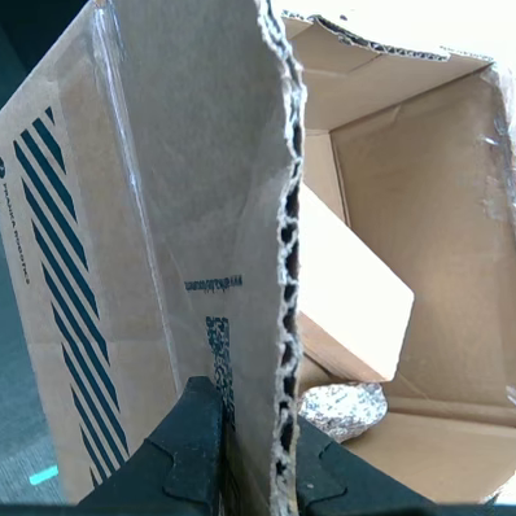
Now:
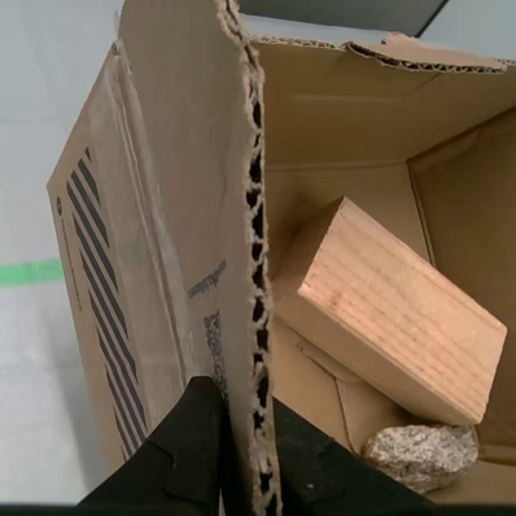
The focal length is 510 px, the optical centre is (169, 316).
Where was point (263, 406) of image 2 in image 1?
on the gripper
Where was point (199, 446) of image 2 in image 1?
on the gripper
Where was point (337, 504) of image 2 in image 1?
on the gripper
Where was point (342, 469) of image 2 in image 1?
on the gripper
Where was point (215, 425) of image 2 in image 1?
on the gripper
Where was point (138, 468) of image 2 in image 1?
on the gripper
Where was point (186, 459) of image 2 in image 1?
on the gripper
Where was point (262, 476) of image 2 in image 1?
on the gripper
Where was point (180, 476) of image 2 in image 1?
on the gripper
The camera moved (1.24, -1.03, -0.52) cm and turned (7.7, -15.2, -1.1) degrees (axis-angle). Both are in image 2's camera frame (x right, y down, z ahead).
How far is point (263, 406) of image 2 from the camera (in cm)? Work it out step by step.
Match in image 1: it moves with the camera, so can't triangulate
Estimated depth: about 7.2 cm
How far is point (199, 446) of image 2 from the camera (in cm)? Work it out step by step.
Match in image 1: it moves with the camera, so can't triangulate
Estimated depth: about 7.1 cm
